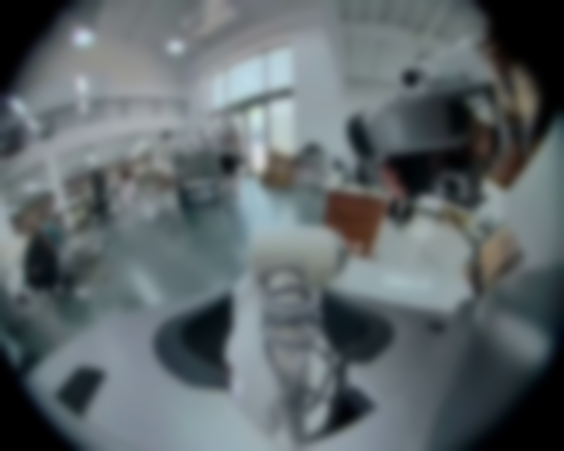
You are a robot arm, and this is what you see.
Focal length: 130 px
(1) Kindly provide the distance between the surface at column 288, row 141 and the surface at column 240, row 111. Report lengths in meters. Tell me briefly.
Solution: roughly 2.15 metres
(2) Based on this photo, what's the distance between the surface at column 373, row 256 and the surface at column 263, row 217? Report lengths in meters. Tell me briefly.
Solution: Best guess: 1.27 metres.
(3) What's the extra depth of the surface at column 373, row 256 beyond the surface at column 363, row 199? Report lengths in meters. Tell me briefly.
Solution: by 0.42 metres
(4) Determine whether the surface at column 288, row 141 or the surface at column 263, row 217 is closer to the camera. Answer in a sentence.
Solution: That's the surface at column 263, row 217.
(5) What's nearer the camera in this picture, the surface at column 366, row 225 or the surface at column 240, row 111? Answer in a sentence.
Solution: The surface at column 366, row 225 is closer to the camera.
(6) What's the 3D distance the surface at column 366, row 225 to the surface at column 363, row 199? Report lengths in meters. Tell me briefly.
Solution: Straight line: 0.18 metres.
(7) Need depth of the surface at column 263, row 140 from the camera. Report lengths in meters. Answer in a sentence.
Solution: Its depth is about 3.71 metres.
